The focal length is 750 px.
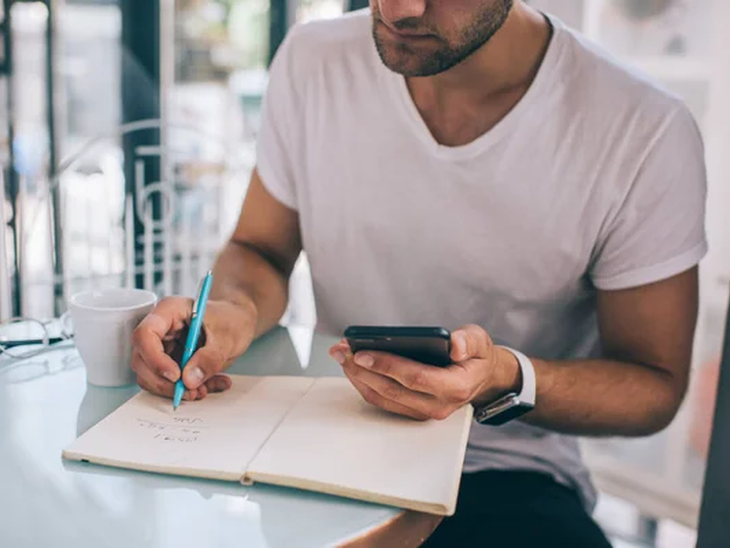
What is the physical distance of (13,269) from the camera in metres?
2.55

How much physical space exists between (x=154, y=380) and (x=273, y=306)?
0.37 metres

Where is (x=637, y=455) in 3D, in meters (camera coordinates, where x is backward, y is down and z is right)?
(-2.05, 0.49, 0.74)

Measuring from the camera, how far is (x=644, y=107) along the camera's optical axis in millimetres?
1120

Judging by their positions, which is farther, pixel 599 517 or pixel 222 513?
pixel 599 517

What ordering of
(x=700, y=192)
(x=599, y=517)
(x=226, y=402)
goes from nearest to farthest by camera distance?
(x=226, y=402), (x=700, y=192), (x=599, y=517)

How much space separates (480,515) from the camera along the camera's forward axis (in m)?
1.02

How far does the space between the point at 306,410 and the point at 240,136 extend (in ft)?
8.63

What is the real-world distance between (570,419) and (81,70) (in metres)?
2.37

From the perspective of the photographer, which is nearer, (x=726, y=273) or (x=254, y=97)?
(x=726, y=273)

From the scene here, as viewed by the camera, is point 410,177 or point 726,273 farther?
point 726,273

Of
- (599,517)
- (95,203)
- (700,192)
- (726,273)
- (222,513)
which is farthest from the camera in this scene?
(95,203)

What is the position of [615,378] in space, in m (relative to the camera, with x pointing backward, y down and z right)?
(-1.06, 0.15, 0.35)

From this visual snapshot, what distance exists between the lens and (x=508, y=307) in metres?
1.21

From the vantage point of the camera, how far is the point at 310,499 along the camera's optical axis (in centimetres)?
65

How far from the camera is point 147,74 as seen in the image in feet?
9.62

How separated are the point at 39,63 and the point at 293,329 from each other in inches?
75.5

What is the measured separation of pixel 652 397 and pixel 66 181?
2156 millimetres

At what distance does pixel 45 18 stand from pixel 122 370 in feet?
7.02

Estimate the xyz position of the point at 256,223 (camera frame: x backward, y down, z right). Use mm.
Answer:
(-1333, -88, -191)

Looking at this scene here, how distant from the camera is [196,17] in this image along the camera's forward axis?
315 centimetres

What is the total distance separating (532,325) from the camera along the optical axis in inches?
47.8

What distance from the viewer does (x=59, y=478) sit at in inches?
26.4
